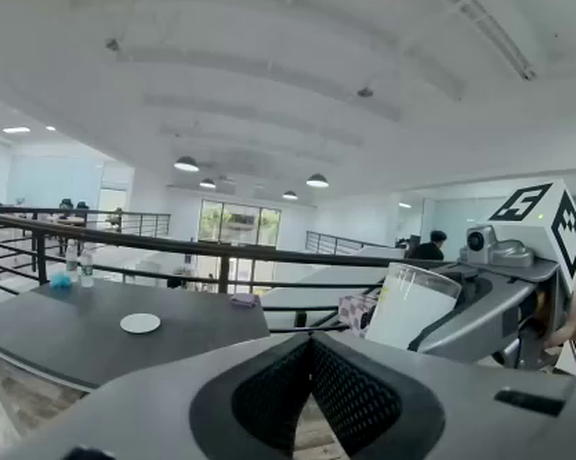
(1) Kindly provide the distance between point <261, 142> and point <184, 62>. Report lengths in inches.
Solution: approx. 121.2 in
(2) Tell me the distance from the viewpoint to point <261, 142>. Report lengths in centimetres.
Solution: approx. 574.6 cm
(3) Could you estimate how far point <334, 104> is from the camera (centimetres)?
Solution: approx. 377.4 cm
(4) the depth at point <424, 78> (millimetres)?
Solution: approx. 2337 mm
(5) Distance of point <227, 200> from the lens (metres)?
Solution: approx. 7.734 m
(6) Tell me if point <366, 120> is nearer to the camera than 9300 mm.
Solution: yes
